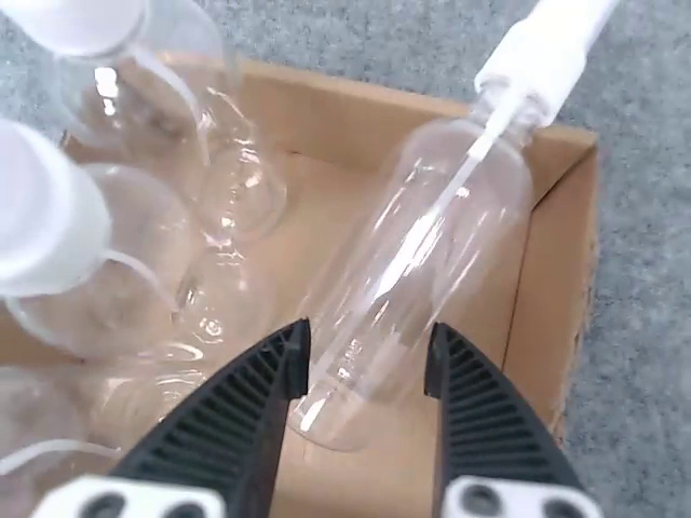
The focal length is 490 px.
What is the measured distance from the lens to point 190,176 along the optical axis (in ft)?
0.665

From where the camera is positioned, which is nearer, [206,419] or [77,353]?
[206,419]

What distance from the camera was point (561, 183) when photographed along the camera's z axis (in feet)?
0.553

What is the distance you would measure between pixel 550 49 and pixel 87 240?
0.393 feet

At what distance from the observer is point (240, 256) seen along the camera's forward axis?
0.641 ft

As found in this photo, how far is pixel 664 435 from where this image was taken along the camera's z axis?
6.83 inches

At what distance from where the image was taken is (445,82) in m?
0.211

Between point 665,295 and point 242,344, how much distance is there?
163 millimetres

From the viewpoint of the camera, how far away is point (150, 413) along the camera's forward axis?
0.575 ft

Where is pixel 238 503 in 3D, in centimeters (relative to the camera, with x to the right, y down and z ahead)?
(-1.9, 3.9, 7.7)

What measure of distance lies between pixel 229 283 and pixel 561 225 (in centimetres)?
12.4

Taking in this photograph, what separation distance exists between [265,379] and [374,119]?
97 millimetres

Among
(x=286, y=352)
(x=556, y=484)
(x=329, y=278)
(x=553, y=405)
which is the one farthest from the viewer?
(x=329, y=278)

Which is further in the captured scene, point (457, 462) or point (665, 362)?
point (665, 362)

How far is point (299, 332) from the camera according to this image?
12.1cm

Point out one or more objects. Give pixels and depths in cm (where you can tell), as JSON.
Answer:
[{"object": "clear capped plastic bottle", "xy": [421, 247]}, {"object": "brown cardboard box", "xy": [555, 291], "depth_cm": 15.3}]

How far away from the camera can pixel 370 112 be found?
0.528 feet

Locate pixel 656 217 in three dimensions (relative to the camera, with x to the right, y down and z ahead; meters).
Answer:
(0.120, -0.017, 0.195)
